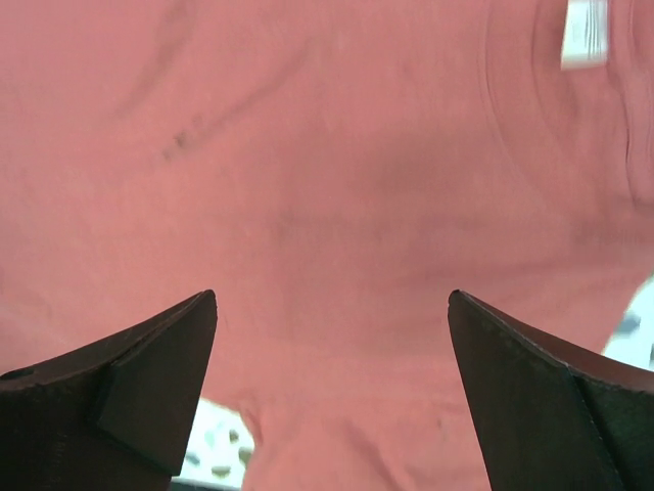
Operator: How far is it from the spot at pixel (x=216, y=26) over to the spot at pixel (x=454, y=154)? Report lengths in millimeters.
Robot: 144 mm
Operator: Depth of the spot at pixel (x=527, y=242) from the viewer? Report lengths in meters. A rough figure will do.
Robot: 0.22 m
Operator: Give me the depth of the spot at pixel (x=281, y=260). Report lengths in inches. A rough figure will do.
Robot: 10 in
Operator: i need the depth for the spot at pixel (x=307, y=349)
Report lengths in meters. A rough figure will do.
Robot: 0.27 m
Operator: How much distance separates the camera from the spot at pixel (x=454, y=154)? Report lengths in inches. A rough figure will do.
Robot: 8 in
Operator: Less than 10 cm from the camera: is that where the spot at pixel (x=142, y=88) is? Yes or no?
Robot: No
